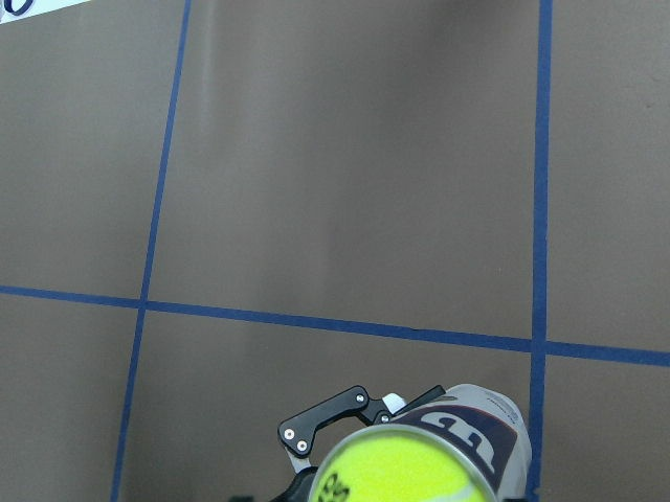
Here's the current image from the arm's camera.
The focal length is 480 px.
- the point at [422, 95] camera depth: 44 cm
- the point at [297, 400] range from camera: 44 cm
- the point at [260, 327] vs the point at [650, 432] farther: the point at [260, 327]
- depth to the point at [223, 441]: 46 cm
